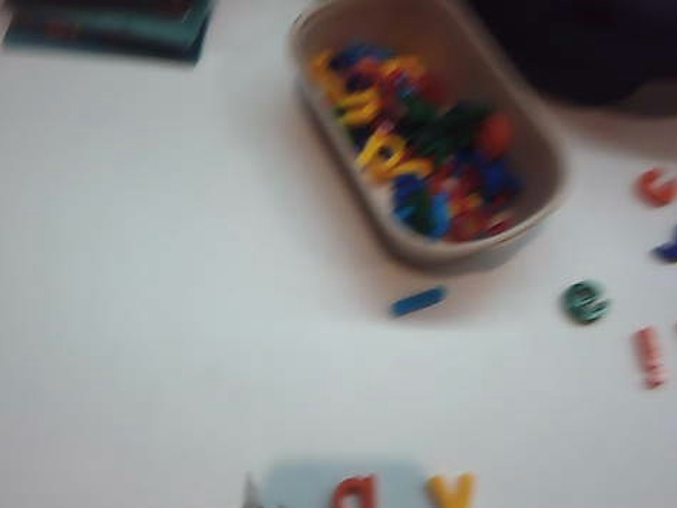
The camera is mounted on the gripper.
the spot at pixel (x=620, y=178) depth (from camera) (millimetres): 421
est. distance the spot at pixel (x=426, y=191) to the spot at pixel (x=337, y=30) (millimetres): 122
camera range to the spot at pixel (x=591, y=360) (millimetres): 361
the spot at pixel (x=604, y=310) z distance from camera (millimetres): 373
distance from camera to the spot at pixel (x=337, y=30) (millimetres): 419
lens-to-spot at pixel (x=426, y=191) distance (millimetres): 384
